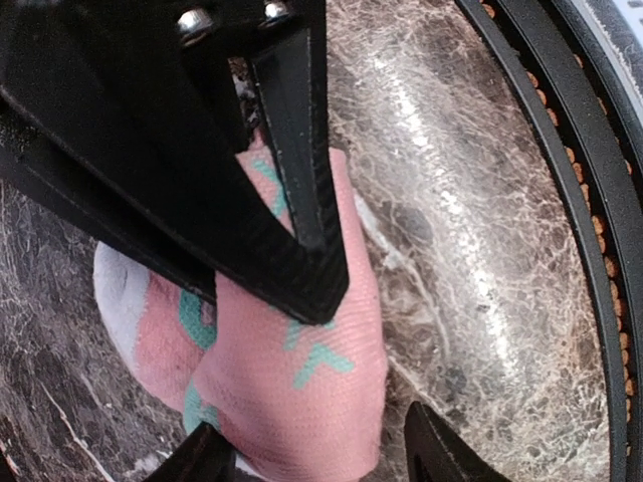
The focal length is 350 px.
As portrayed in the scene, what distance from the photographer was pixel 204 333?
0.093 m

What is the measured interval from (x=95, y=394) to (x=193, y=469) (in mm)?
94

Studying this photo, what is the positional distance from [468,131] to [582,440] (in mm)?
135

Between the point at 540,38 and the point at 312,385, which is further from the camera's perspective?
the point at 540,38

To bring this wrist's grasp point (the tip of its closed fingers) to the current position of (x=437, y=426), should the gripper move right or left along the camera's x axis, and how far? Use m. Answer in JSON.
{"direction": "right", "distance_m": 0.029}

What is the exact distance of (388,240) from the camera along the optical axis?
10.8 centimetres

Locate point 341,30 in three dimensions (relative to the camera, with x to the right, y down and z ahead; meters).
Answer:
(0.010, -0.078, 0.110)

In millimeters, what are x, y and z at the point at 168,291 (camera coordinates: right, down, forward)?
(-44, 15, 97)

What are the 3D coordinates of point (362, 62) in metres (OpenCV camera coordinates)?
(0.017, -0.063, 0.109)

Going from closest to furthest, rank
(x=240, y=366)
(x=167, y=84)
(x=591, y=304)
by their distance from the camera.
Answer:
(x=167, y=84)
(x=240, y=366)
(x=591, y=304)

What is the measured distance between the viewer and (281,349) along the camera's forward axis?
0.225 feet

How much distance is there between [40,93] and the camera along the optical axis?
24mm

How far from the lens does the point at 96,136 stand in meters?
0.030

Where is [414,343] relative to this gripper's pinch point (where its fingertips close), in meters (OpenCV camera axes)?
(0.031, -0.021, 0.014)

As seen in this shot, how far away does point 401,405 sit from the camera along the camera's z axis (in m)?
0.107

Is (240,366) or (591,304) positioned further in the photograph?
(591,304)

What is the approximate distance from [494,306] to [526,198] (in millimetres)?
39

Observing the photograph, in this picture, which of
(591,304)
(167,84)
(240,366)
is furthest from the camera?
(591,304)

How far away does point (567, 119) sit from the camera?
0.102m

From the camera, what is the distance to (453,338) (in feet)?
0.345

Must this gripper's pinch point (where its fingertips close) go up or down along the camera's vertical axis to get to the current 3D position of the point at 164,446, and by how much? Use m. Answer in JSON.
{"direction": "down", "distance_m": 0.031}

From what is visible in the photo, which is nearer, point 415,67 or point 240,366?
point 240,366

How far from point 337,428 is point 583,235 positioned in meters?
0.107

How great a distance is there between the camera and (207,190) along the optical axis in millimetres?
44

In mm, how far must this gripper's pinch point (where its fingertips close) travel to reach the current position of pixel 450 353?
48

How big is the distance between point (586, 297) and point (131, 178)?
14.0cm

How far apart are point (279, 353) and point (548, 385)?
104 mm
